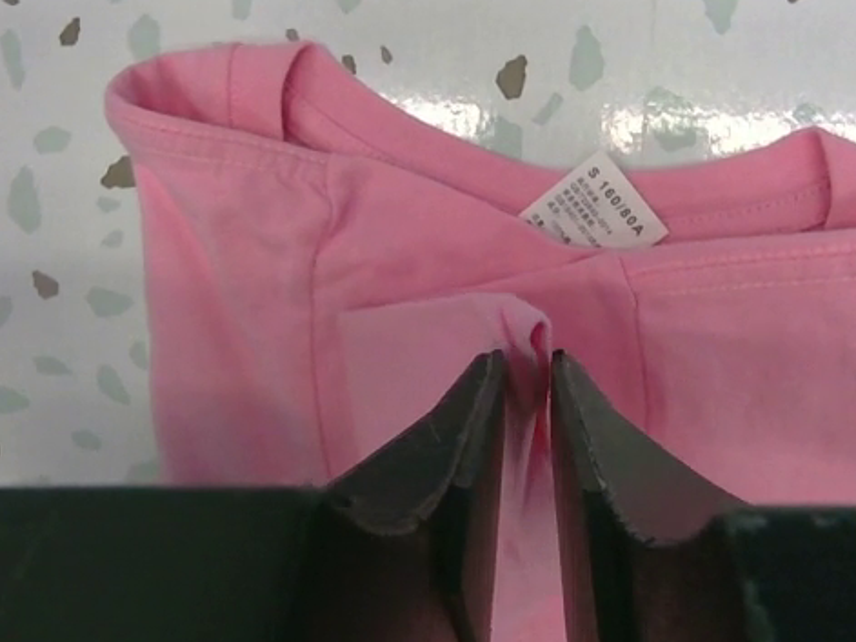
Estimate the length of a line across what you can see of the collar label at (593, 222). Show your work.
True size ≈ 2.4 cm
Endpoints: (569, 243), (635, 189)
Apparent size = √((635 - 569)² + (243 - 189)²) = 85 px
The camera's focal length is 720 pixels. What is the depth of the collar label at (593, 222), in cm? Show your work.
Depth = focal length · true size / apparent size = 720 · 2.4 / 85 = 20.3 cm
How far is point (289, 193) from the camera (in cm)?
20.0
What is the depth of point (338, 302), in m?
0.213
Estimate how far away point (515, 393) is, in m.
0.151
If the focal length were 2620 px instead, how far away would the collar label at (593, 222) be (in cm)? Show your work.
Depth = focal length · true size / apparent size = 2620 · 2.4 / 85 = 74.0 cm
